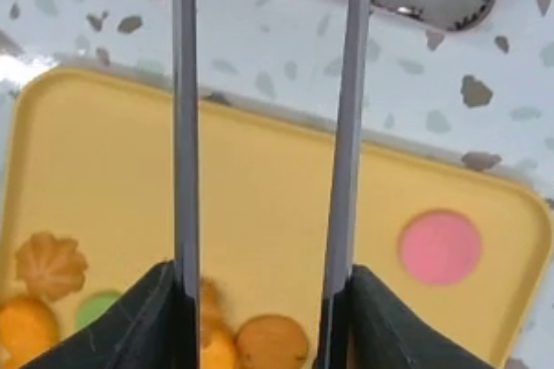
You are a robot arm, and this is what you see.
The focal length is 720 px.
- Measure the width of the pink disc near (441, 246) from the image. Use a full sentence.
- Edge to edge, the pink disc near (441, 246) spans 46 millimeters.
- What distance is the pink disc near (441, 246) from the camera at? Use a full sentence.
- The distance from the camera to the pink disc near (441, 246) is 407 millimeters.
